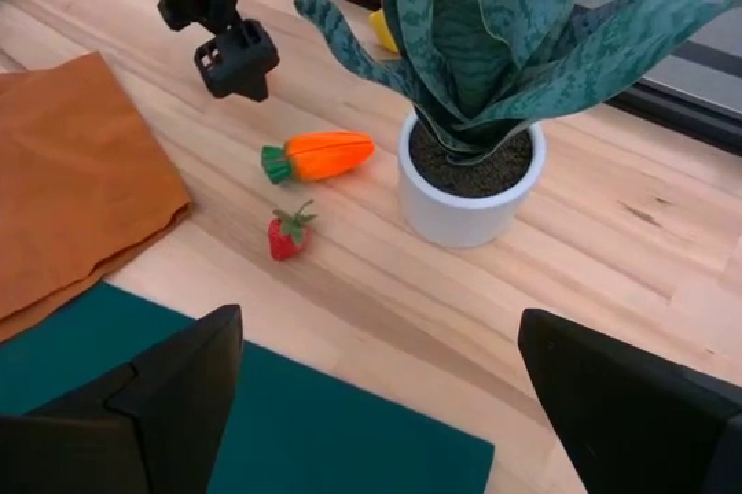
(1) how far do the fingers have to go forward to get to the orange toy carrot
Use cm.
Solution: 26.7
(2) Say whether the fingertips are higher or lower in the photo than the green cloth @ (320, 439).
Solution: Higher
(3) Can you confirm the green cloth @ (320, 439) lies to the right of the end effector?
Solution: No
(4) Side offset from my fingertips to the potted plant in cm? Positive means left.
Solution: -7.6
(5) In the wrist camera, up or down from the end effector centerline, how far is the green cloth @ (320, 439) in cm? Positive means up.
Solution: -17.7
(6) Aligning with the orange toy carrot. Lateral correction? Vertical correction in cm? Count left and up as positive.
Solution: [+2.4, +0.1]
